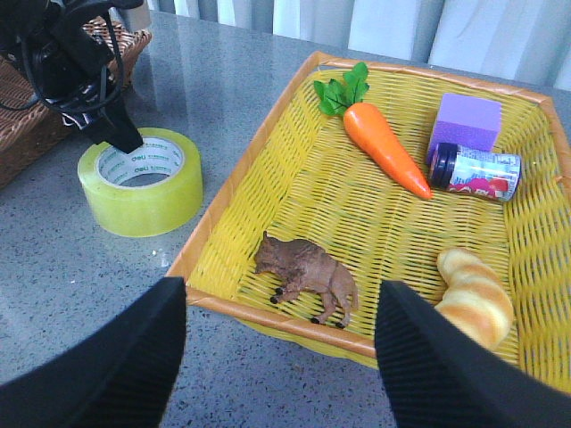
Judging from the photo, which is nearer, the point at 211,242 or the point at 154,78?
the point at 211,242

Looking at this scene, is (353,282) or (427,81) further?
(427,81)

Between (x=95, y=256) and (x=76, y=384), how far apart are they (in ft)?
1.154

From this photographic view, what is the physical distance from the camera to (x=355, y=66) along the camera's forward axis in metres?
0.537

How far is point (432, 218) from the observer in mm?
434

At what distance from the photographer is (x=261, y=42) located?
714 mm

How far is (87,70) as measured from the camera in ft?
1.133

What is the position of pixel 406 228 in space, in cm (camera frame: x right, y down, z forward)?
(11.9, 2.4, 42.2)

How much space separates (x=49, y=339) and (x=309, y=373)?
0.197 meters

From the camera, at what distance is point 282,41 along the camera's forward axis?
2.361ft

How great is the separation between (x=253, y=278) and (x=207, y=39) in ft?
1.605

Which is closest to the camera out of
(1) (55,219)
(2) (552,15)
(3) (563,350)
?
(3) (563,350)

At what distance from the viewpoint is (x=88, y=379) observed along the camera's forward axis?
0.068 metres

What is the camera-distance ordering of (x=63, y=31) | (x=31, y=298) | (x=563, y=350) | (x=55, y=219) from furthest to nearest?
(x=55, y=219) > (x=31, y=298) > (x=63, y=31) > (x=563, y=350)

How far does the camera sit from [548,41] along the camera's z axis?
0.618 metres

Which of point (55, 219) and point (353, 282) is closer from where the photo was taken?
point (353, 282)

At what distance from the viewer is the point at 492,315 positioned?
1.007 feet

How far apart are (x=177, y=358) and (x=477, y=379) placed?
6.7cm

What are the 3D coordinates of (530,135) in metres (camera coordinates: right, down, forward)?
(0.276, -0.076, 0.494)

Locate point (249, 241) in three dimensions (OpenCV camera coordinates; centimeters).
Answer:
(-2.9, 3.2, 37.5)

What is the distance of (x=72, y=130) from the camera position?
51.1 centimetres

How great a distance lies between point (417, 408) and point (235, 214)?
0.910ft

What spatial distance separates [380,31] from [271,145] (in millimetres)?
376
